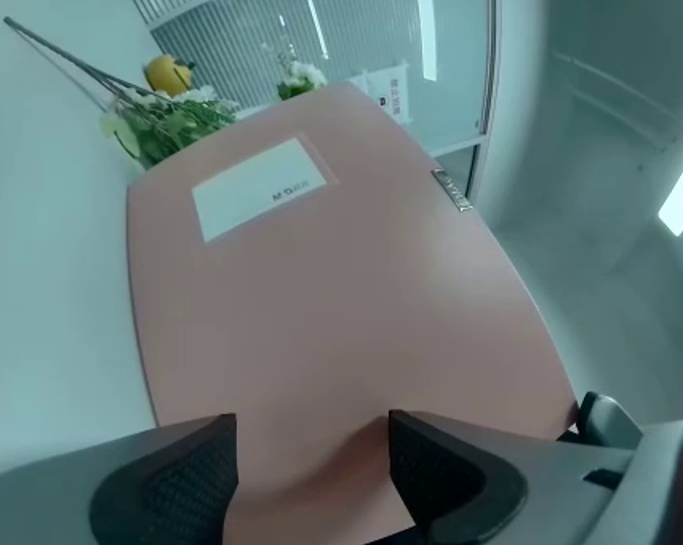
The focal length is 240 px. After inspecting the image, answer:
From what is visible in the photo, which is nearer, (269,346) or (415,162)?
(269,346)

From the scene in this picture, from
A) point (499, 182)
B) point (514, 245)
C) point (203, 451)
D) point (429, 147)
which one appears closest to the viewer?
point (203, 451)

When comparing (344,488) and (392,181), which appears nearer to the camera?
(344,488)

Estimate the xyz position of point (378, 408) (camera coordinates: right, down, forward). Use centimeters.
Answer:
(1.7, 5.8, 9.4)

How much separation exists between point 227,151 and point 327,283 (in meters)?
0.114

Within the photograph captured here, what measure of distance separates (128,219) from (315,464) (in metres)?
0.223

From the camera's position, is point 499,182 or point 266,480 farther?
point 499,182

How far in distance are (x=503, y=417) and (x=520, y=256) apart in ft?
9.236

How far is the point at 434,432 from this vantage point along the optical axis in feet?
0.212

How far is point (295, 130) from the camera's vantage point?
0.146m

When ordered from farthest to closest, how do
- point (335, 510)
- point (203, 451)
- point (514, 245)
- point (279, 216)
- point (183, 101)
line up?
point (514, 245)
point (183, 101)
point (279, 216)
point (335, 510)
point (203, 451)

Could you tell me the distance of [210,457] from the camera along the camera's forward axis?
56mm

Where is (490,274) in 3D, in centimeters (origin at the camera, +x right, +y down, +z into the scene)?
(7.4, 0.0, 11.2)

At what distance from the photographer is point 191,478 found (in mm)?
45

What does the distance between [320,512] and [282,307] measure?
0.312 feet

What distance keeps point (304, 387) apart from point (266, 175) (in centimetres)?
11.7

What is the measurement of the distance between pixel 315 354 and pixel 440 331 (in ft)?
0.187

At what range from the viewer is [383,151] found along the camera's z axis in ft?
0.448

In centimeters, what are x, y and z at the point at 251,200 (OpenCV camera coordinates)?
(-4.9, -4.1, 12.7)

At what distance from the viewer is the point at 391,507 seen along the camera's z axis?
0.076 m

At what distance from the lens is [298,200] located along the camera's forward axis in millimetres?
126

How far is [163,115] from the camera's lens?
21.7 centimetres

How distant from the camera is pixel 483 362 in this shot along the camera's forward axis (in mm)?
100
